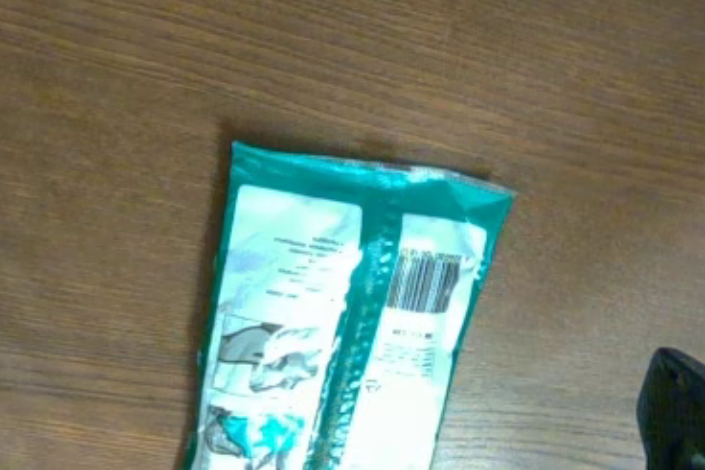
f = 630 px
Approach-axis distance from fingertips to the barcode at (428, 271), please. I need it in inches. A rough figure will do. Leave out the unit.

7

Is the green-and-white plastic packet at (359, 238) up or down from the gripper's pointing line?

down

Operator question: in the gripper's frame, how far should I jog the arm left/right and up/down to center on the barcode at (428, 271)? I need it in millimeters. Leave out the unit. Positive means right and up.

(65, -102)

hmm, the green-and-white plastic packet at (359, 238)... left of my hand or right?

right

